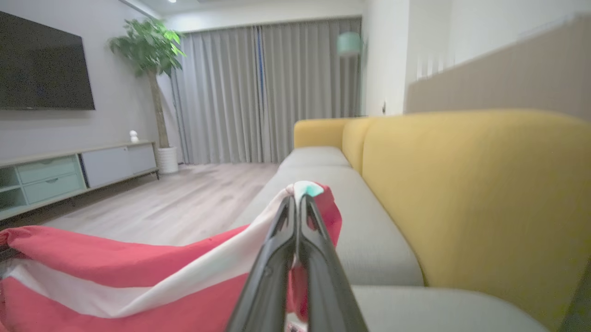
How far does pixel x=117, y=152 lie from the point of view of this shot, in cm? 223.4 centimeters
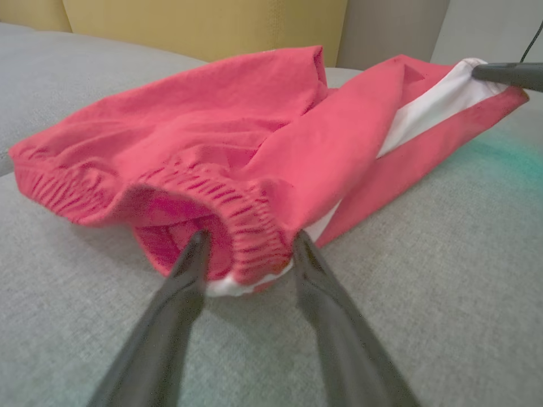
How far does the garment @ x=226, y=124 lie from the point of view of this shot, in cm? 17.7 centimeters
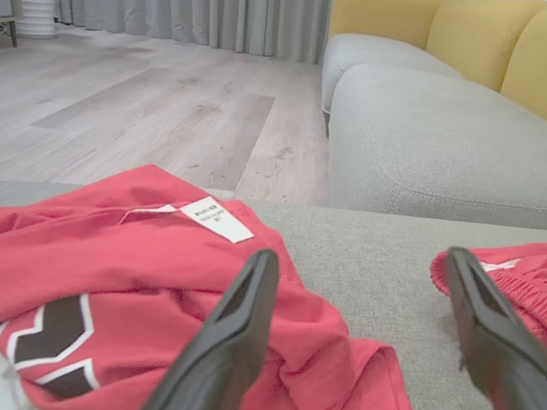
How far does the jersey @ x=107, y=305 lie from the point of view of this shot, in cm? 16.8 centimeters
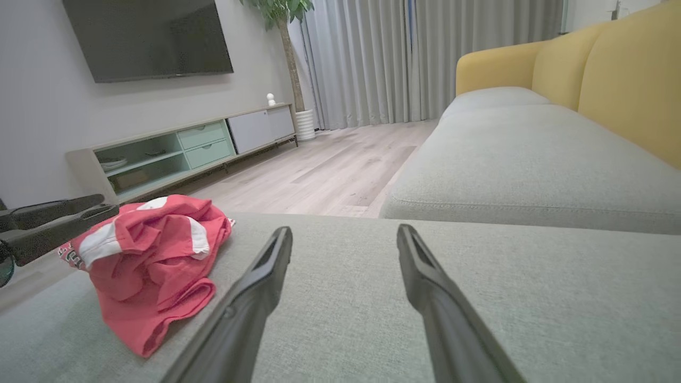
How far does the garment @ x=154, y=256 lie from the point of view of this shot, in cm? 27.6 centimeters
